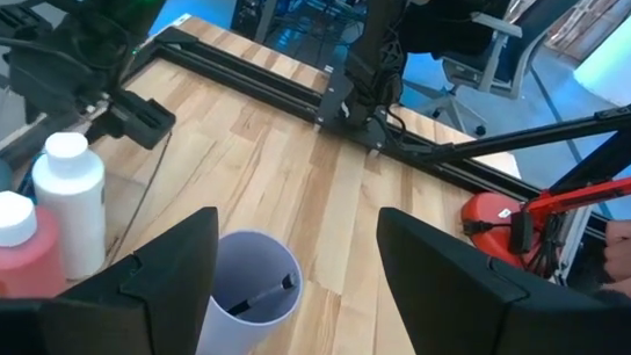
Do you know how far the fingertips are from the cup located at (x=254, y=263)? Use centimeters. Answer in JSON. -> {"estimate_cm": 22.3}
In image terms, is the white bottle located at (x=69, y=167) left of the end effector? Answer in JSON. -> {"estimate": true}
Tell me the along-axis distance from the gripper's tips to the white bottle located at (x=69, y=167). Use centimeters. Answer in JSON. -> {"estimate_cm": 15.1}
